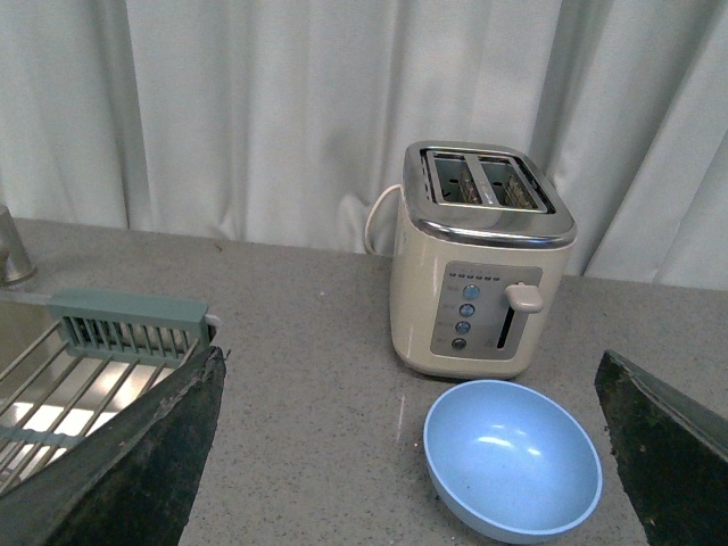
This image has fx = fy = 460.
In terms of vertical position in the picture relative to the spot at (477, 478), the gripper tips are further up.
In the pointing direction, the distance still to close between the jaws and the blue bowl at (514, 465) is 18.2 centimeters.
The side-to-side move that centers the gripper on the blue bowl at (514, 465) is 12.2 centimeters to the right.
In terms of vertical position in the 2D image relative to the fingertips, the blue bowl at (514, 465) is further down.
